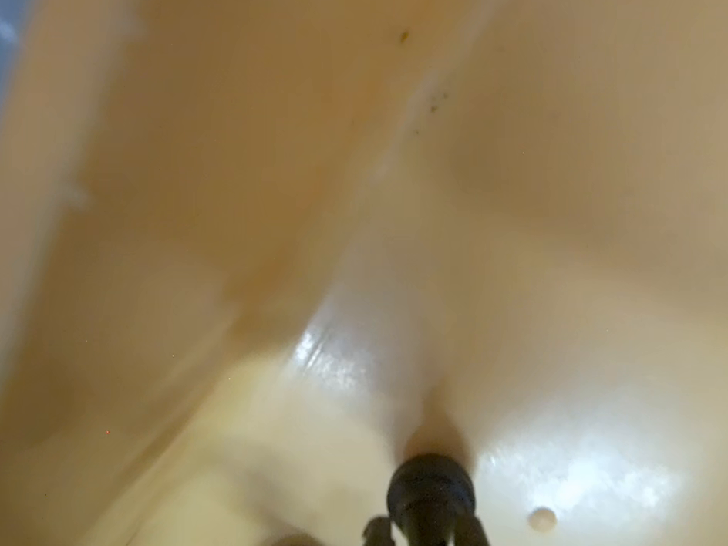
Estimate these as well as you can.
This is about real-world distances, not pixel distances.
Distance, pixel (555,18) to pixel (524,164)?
22 mm
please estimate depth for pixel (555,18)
77 mm
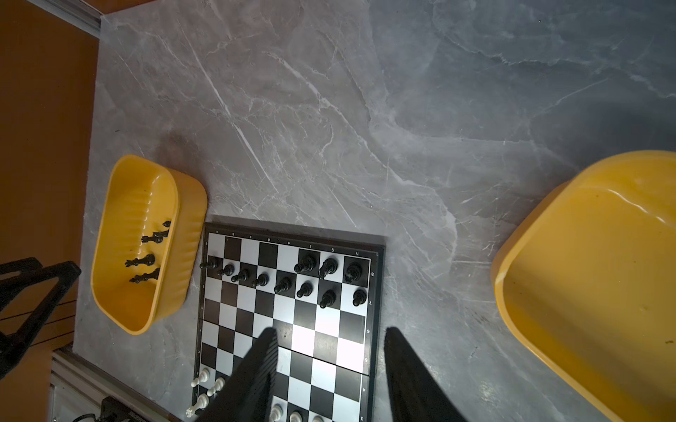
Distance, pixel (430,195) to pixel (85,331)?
742 mm
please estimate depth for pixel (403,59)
291 mm
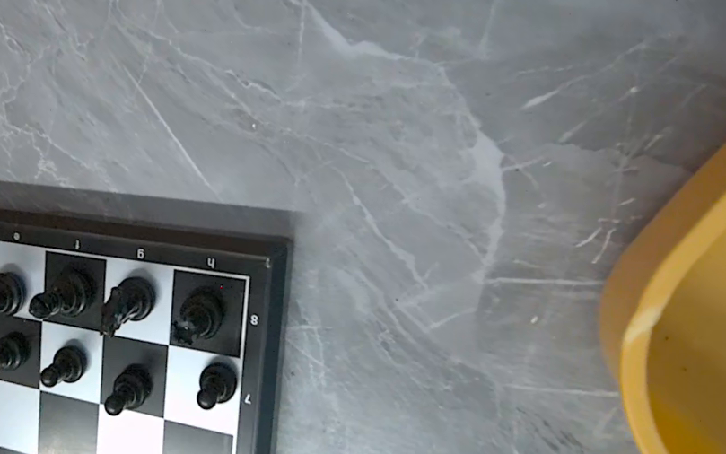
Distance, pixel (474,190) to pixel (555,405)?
82 mm
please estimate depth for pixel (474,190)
258 mm
